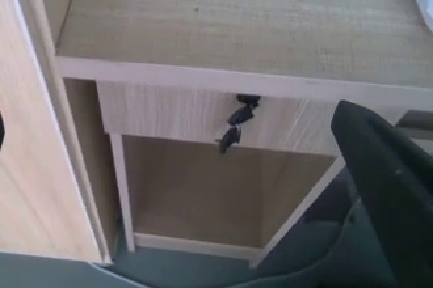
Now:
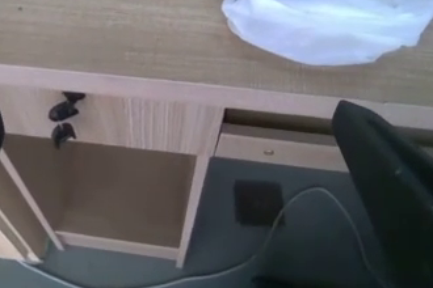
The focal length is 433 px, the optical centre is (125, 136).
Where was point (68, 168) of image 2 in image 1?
[144, 168]
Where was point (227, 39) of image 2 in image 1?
[423, 42]
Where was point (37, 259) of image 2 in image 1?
[109, 261]
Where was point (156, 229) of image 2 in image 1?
[238, 230]
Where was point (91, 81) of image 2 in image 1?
[286, 86]
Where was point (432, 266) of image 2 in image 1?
on the gripper
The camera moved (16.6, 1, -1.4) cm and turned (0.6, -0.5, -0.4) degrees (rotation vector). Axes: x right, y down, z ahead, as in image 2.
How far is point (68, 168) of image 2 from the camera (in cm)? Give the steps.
In image 1: (144, 168)
Lens distortion: small
Without the rotation = (144, 168) rotated by (-0.6, 0.5, 0.4) degrees = (148, 173)
Disparity in x = 148 − 68 = 80 px
Pixels from centre = 148 − 125 = 23 px
Depth = (focal length × move right − pixels from centre × move ahead) ÷ disparity = (433 × 16.6 − 23 × (-1.4)) ÷ 80 = (7187.8 − (-32.2)) ÷ 80 = 7220 ÷ 80 = 90.2 cm
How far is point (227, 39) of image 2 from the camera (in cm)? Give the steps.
In image 1: (423, 42)
Lens distortion: small
Without the rotation = (423, 42) rotated by (-0.6, 0.5, 0.4) degrees = (429, 48)
Disparity in x = 429 − 227 = 202 px
Pixels from centre = 429 − 125 = 304 px
Depth = (focal length × move right − pixels from centre × move ahead) ÷ disparity = (433 × 16.6 − 304 × (-1.4)) ÷ 202 = (7187.8 − (-425.6)) ÷ 202 = 7613.4 ÷ 202 = 37.7 cm
